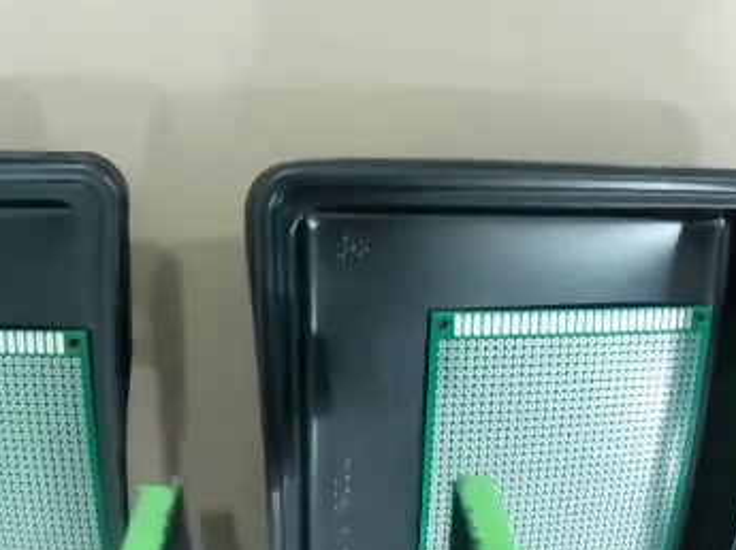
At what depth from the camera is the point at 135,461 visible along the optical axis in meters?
0.190

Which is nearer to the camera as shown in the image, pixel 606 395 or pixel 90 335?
pixel 90 335

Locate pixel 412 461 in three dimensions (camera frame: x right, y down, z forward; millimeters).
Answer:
(12, 49, 199)

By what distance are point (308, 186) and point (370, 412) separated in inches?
2.73

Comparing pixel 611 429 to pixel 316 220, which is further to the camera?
pixel 611 429

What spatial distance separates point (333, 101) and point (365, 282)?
44 mm

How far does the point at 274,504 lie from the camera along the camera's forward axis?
172 mm

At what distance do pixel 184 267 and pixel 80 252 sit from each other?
2.5 cm

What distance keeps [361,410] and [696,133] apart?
0.115m

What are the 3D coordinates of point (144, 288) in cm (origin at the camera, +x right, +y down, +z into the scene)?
(-5.4, 0.3, 18.1)

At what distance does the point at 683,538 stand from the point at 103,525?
169 mm

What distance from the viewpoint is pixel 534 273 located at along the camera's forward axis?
0.192m

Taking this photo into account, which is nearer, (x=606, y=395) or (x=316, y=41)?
(x=316, y=41)

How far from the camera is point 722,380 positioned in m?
0.198

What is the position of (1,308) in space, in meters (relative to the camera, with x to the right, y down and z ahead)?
(-0.089, 0.008, 0.173)

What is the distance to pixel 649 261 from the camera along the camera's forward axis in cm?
19.6

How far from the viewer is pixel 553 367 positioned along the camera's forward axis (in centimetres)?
19.9

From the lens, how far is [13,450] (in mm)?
181

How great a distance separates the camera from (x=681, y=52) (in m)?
0.186

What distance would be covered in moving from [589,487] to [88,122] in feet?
0.544

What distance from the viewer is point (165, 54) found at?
0.555 ft
